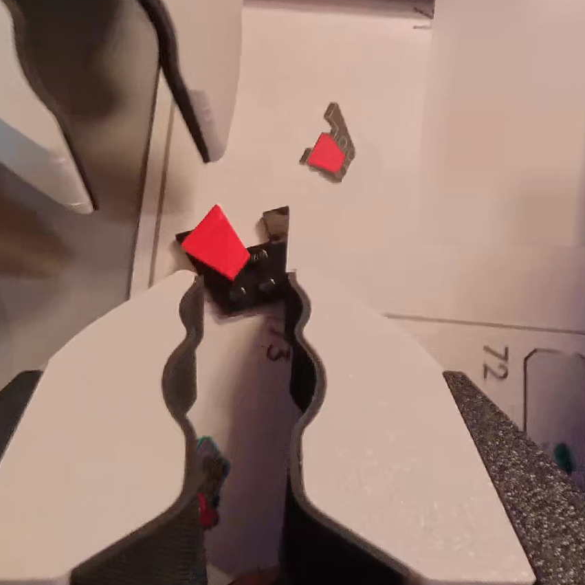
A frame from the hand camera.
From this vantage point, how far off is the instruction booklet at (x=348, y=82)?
0.162 m

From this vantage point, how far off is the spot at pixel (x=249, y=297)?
0.145 m

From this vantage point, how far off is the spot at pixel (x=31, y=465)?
0.073 m

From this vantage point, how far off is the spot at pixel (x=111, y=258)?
0.150 m

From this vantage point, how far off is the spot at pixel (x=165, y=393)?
0.089 m

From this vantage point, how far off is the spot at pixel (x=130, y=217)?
0.152 m

